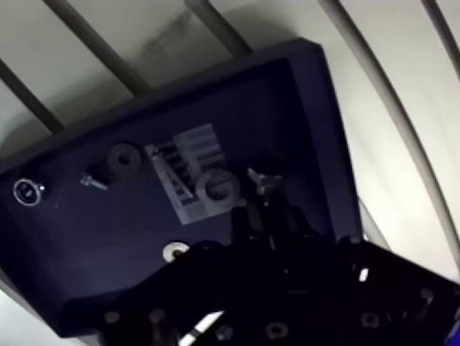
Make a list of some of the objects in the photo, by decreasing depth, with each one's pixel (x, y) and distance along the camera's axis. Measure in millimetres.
1. silver metal part: [28, 192], 182 mm
2. gray washer: [124, 160], 180 mm
3. metal bolt: [86, 179], 178 mm
4. silver metal part: [157, 157], 172 mm

